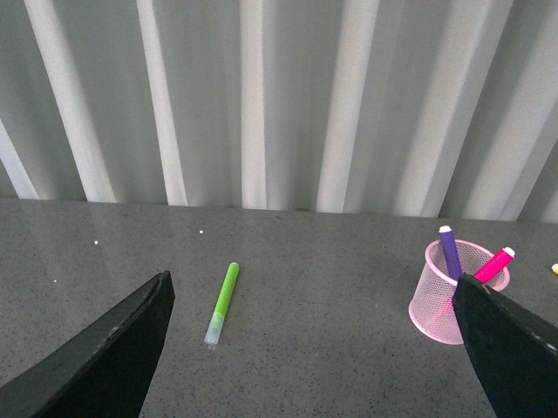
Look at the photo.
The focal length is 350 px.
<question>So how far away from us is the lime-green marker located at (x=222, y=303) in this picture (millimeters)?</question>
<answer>439 mm.</answer>
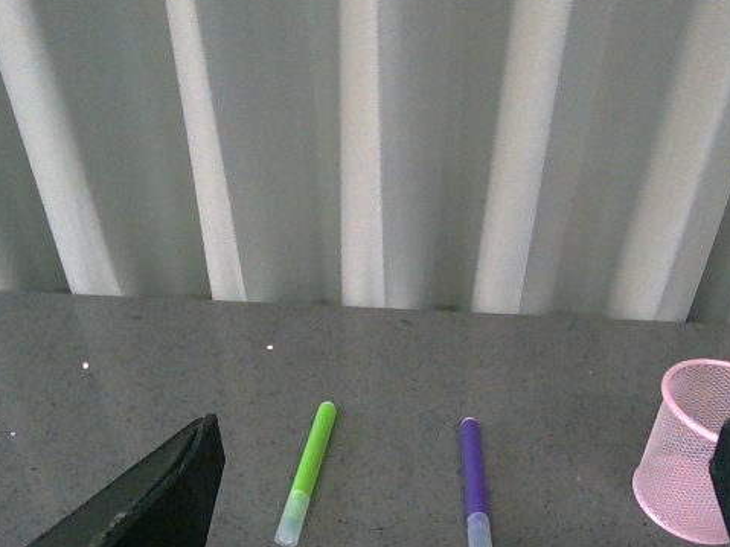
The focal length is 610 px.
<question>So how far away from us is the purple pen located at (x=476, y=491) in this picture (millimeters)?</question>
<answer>425 mm.</answer>
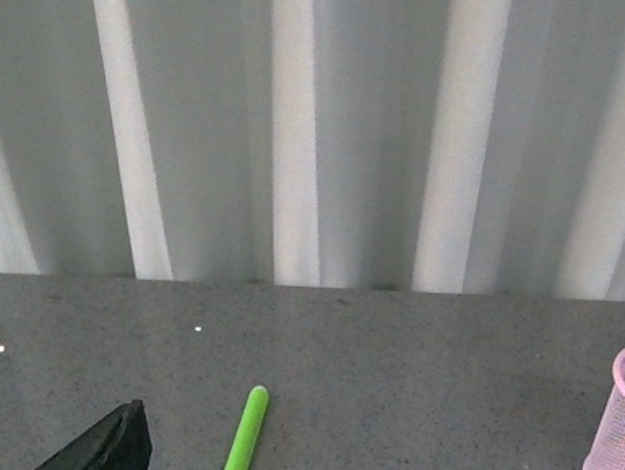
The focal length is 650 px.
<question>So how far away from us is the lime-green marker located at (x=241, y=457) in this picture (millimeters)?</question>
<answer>434 mm.</answer>
